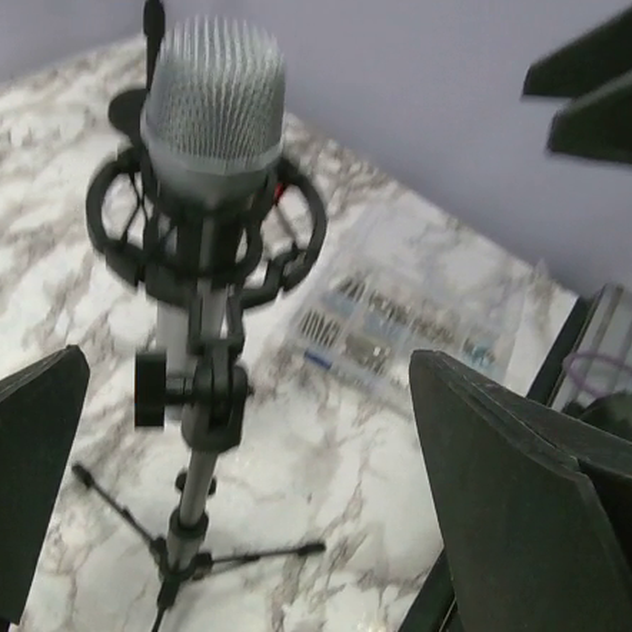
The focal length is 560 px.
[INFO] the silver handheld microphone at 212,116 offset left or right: Left: 1.3 centimeters
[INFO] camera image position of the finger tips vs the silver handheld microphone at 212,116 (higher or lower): Lower
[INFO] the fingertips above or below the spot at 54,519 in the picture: Above
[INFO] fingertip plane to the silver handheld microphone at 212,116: 7.0 centimeters
